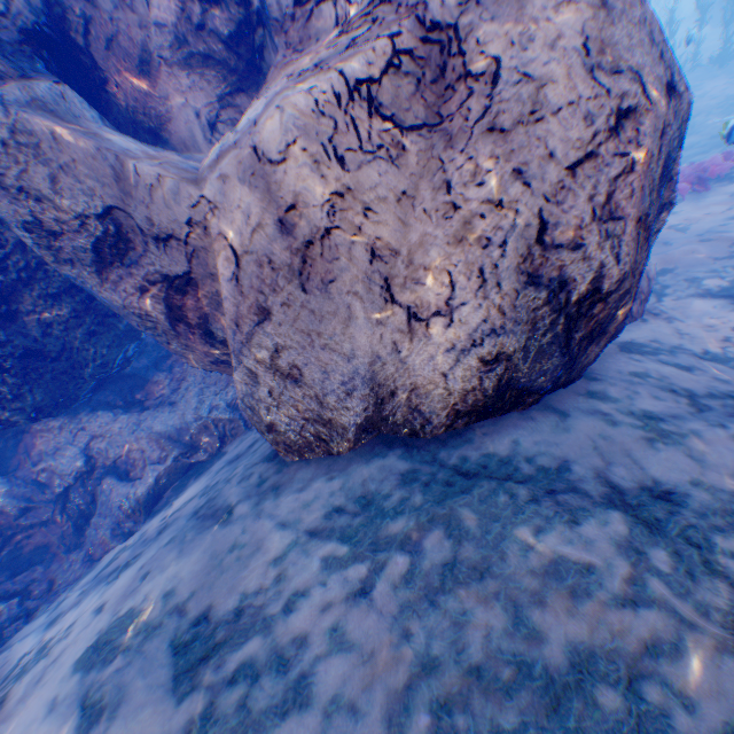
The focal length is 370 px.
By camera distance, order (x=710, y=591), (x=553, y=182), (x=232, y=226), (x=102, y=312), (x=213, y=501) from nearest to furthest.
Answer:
(x=710, y=591)
(x=553, y=182)
(x=232, y=226)
(x=213, y=501)
(x=102, y=312)

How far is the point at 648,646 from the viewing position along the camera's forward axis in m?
1.69

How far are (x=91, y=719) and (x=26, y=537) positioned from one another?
196 inches

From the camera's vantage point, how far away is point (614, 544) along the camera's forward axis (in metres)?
2.09

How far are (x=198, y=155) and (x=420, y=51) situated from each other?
3.17 m

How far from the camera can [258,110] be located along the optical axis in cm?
329

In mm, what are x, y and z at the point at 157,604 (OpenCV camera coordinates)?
(-1432, 1629, 2512)

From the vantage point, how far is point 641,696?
1553mm

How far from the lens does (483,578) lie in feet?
6.69

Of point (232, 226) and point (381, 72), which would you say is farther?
point (232, 226)

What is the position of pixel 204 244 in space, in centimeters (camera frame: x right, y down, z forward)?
(-155, -117, 351)

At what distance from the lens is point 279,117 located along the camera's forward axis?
2691 millimetres

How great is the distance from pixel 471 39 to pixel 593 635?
378cm

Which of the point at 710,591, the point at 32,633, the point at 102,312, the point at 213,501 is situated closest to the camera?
the point at 710,591

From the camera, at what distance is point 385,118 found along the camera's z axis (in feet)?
9.25

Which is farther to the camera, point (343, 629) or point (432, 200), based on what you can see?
point (432, 200)

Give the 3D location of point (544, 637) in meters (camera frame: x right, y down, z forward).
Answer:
(0.86, 1.30, 1.77)

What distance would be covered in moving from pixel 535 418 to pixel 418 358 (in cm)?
110

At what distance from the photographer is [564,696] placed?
1581 mm

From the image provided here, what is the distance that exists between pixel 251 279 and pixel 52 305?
3.34 meters

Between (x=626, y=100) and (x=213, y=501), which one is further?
(x=213, y=501)

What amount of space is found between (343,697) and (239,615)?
810 millimetres

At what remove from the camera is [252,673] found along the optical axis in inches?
75.1
